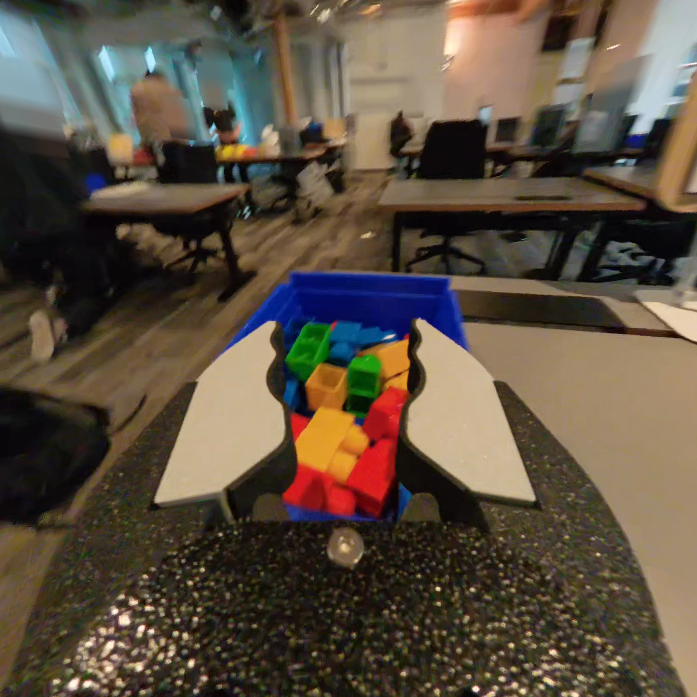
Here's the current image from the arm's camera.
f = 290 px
> Depth reading at the spot at pixel [285, 396]? I need it in m.
It's roughly 0.31 m from the lens.
> Taking depth into account, what's the distance between the spot at pixel [11, 199] and the spot at pixel [609, 194]? I need it in m.
3.15 m
> More than 2.8 m between the camera and the spot at pixel [11, 199]?
No.
> Tell me the distance from the viewpoint to the spot at pixel [523, 362]. I need it in m.
It's roughly 0.39 m from the lens.
> distance from camera to the spot at pixel [326, 498]? I need it in m.
I'd estimate 0.23 m.
